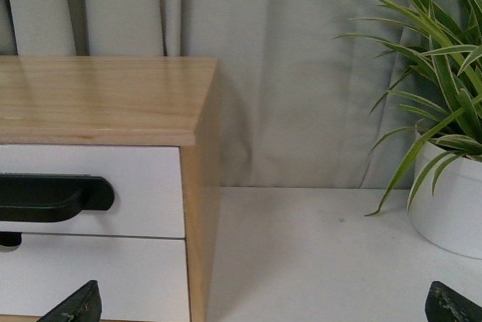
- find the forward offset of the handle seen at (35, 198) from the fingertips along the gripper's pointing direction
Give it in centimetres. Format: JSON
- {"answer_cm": 17.1}
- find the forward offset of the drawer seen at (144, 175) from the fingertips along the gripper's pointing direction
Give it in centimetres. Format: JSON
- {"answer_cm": 18.7}
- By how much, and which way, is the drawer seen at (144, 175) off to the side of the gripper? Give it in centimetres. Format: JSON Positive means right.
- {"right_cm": -6.7}
